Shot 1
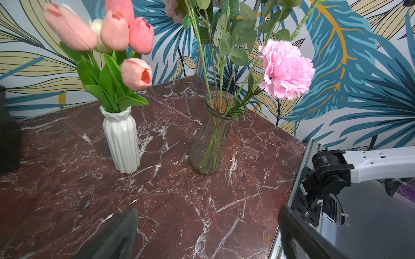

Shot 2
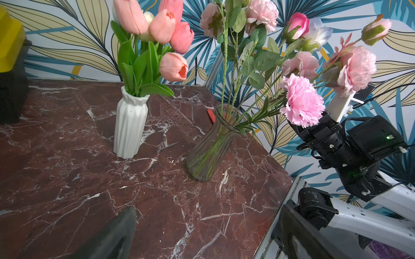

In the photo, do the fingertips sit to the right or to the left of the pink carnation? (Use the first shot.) left
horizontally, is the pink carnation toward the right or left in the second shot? right
